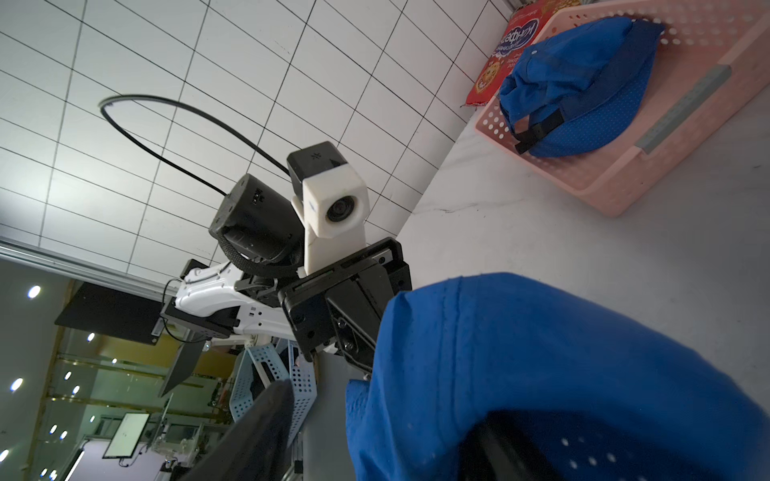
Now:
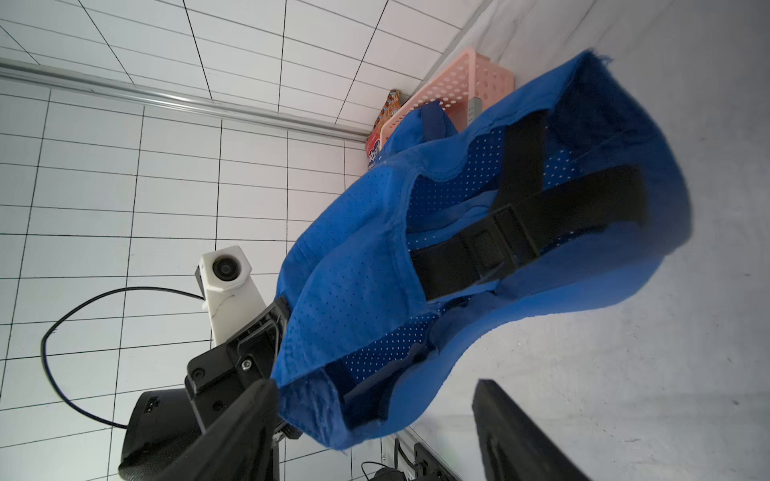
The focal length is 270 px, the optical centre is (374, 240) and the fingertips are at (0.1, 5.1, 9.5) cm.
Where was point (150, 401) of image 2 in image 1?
[256, 192]
